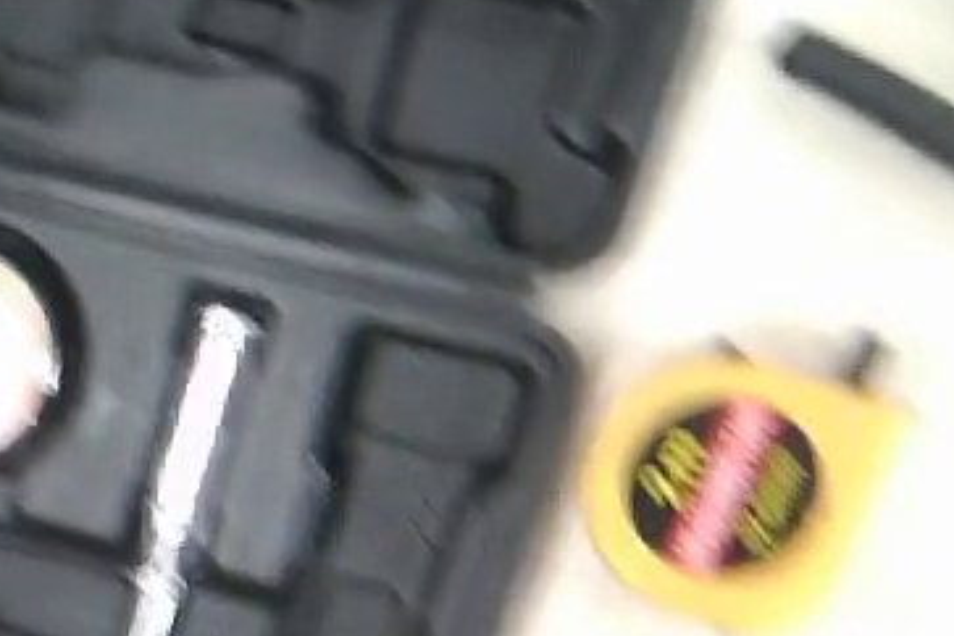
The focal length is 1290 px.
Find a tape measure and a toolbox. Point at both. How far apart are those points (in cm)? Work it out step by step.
Tape measure: pixel (734, 469), depth ≈ 27.9 cm
Toolbox: pixel (256, 74), depth ≈ 28.5 cm
Gap across the image ≈ 13.4 cm
Depth gap = 28.5 - 27.9 = 0.6 cm
Straight-line distance = √(gap across the image² + depth gap²) = √(13.4² + 0.6²) = 13.4 cm
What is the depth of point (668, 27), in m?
0.271
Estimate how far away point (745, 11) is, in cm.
29.4
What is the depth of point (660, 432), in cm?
28.2
